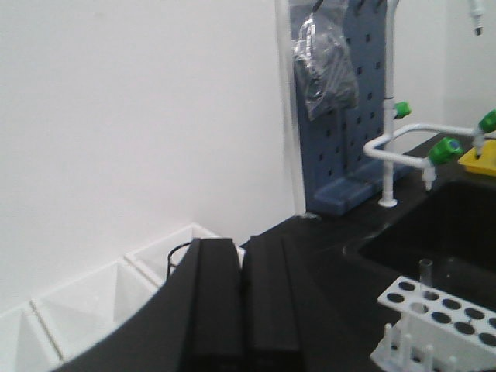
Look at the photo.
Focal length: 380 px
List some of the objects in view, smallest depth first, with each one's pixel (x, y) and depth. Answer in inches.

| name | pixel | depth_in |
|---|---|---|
| white test tube rack | [437, 330] | 19.3 |
| clear plastic tube | [425, 266] | 21.1 |
| white plastic bin | [25, 346] | 23.4 |
| white plastic bin | [77, 315] | 25.8 |
| white plastic bin | [151, 260] | 28.3 |
| clear plastic bag | [327, 80] | 33.9 |
| white lab faucet | [382, 147] | 38.4 |
| blue pegboard | [339, 177] | 42.0 |
| black sink | [454, 228] | 42.9 |
| yellow plastic container | [486, 165] | 43.9 |

